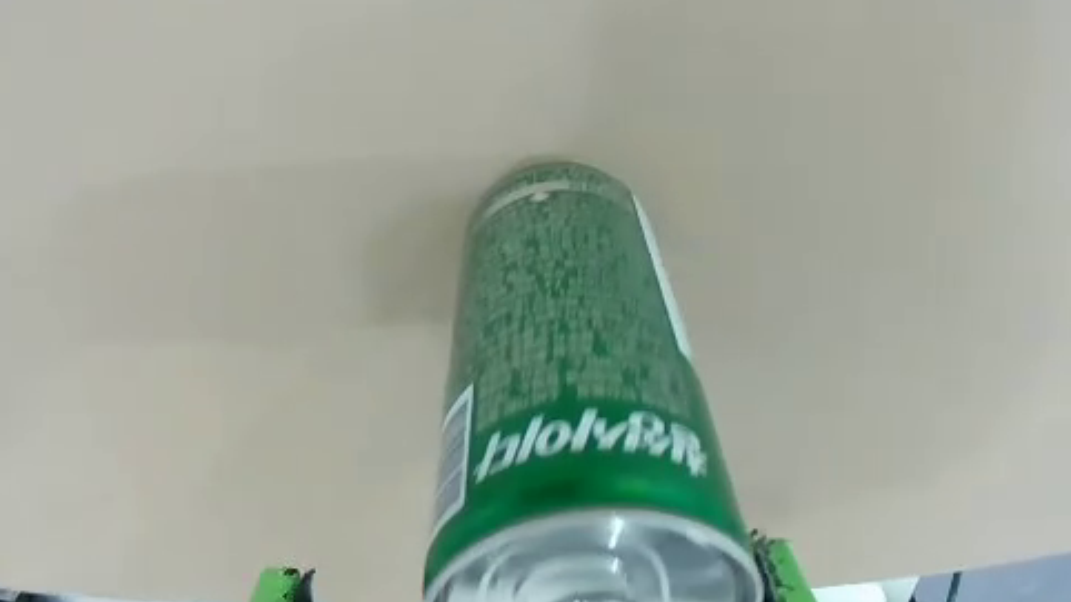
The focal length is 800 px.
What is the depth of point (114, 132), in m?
0.20
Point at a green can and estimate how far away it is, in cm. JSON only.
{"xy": [578, 454], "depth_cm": 11.1}
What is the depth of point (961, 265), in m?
0.23
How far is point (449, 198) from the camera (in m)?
0.22
